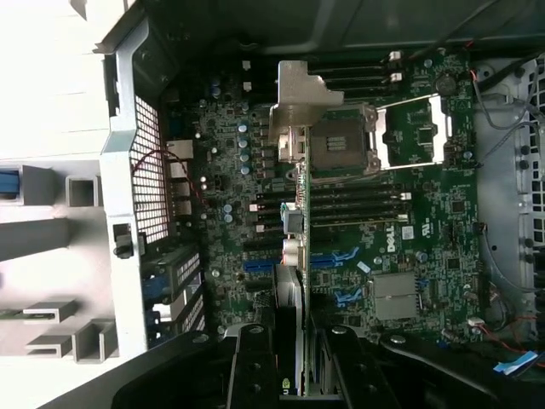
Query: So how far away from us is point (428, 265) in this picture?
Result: It's about 13.5 inches away.
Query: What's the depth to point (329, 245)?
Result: Its depth is about 13.3 inches.
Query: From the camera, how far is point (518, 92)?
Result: I'd estimate 14.1 inches.
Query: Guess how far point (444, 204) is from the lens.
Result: Maybe 13.4 inches.
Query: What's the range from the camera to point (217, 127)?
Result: It's 13.1 inches away.
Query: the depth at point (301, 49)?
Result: 13.0 inches or so.
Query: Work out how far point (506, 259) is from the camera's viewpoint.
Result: Point (506, 259) sits about 14.1 inches away.
